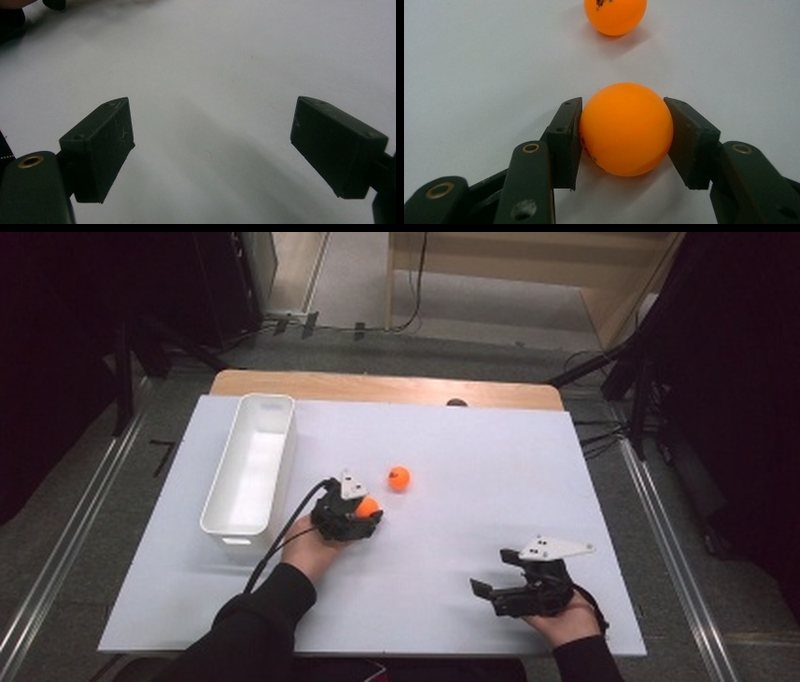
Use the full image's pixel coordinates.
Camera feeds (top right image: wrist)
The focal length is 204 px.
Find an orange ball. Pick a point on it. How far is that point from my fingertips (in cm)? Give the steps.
Where the fingertips would meet: pixel (620, 115), depth ≈ 11.2 cm
Orange ball: pixel (625, 128), depth ≈ 6.7 cm
Forward = object depth - fingertip depth = 6.7 - 11.2 = -4.5 cm
Right of the fingertips ≈ -0.2 cm
Down from the fingertips ≈ 0.3 cm
Total distance = sqrt(forward^2 + right^2 + down^2) = sqrt((-4.5)^2 + (-0.2)^2 + 0.3^2) = 4.5 cm
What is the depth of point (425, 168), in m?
0.102
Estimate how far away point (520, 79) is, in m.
0.127
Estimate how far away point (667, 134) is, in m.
0.074
